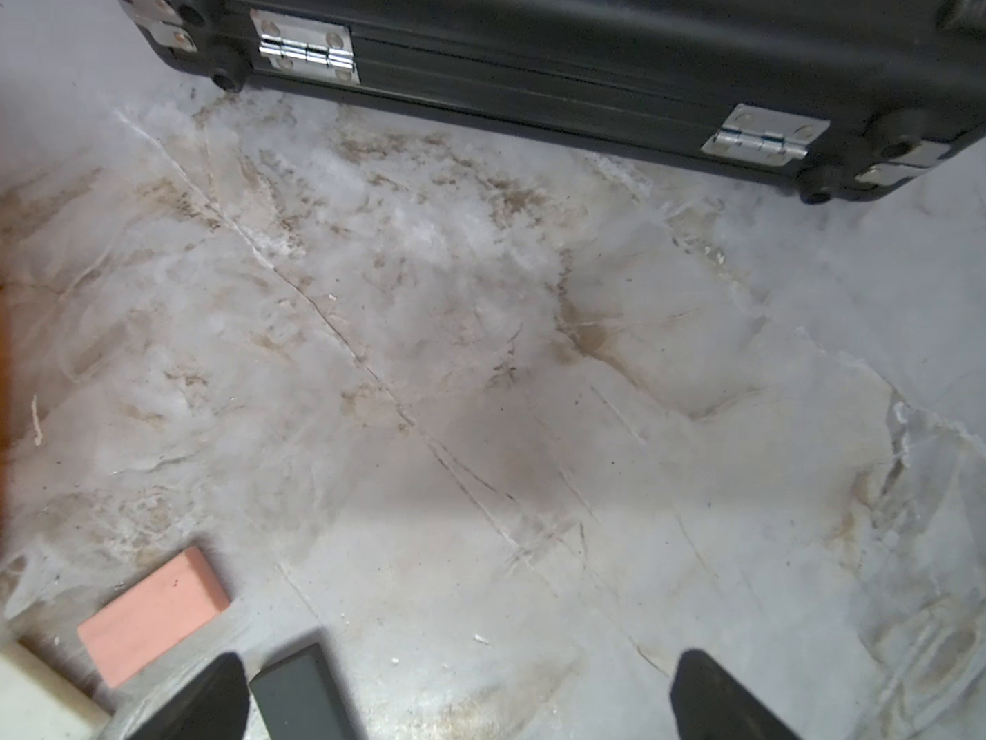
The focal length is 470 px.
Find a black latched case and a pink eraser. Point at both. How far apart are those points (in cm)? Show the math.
Black latched case: at (825, 99), depth: about 14.6 cm
Pink eraser: at (176, 600), depth: about 16.6 cm
Offset across the image: about 26.5 cm
Depth offset = 16.6 - 14.6 = 2.0 cm
Total distance = sqrt(offset across the image^2 + depth offset^2) = sqrt(26.5^2 + 2.0^2) = 26.6 cm
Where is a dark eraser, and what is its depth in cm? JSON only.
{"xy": [314, 738], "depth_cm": 16.4}
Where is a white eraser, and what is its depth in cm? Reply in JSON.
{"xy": [24, 709], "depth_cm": 16.0}
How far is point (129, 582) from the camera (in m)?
0.175
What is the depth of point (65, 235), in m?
0.182
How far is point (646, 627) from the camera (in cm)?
18.1
